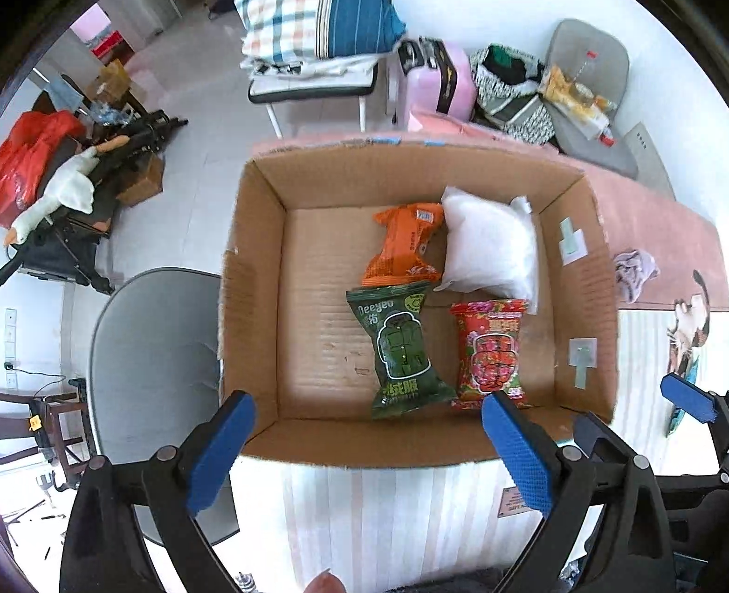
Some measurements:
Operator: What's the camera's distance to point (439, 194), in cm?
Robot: 29.0 cm
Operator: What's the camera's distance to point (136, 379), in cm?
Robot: 22.1 cm
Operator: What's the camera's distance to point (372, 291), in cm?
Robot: 27.8 cm
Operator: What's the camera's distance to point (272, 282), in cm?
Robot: 29.0 cm
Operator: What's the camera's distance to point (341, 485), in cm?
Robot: 27.6 cm
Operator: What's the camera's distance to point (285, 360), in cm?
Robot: 29.4 cm
